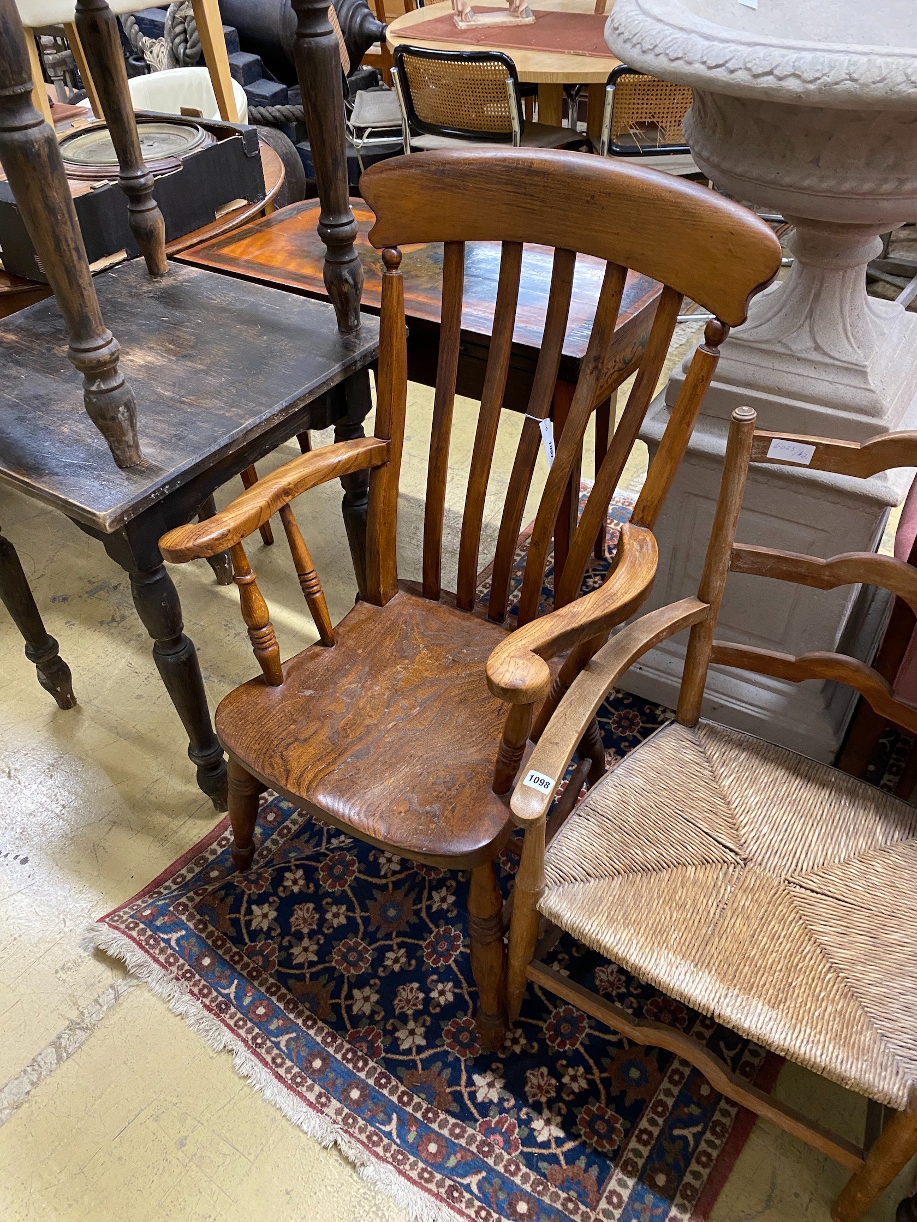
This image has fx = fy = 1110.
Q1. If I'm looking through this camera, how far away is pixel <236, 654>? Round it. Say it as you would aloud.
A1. seven feet

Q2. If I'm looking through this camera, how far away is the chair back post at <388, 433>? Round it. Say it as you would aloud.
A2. five feet

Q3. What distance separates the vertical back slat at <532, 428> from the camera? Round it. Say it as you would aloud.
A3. five feet

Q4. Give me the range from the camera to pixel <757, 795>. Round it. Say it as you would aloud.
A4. five feet

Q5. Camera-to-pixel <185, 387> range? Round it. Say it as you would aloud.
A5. five feet

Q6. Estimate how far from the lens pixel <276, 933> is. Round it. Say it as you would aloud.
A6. six feet

